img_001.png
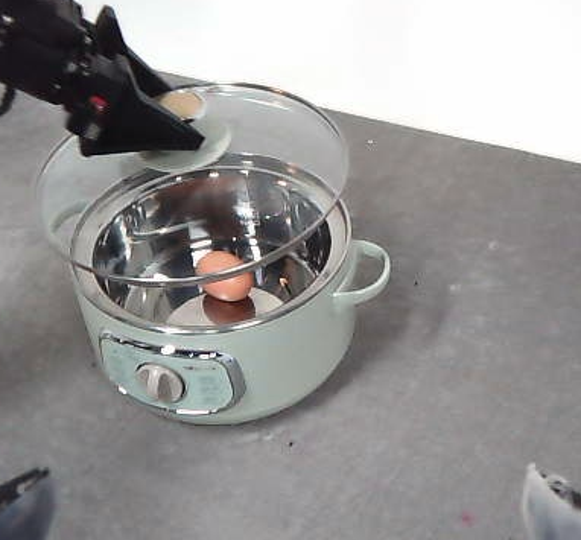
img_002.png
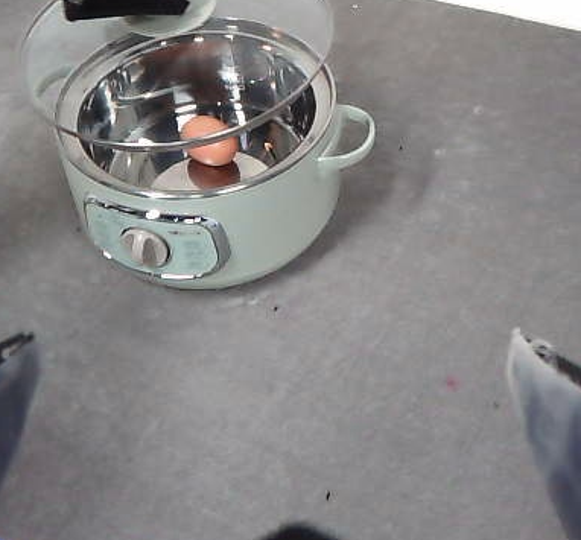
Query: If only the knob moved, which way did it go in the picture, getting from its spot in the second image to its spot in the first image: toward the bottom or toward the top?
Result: Toward the bottom.
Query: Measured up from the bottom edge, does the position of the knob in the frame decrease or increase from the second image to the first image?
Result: Decrease.
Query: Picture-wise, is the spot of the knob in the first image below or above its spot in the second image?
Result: Below.
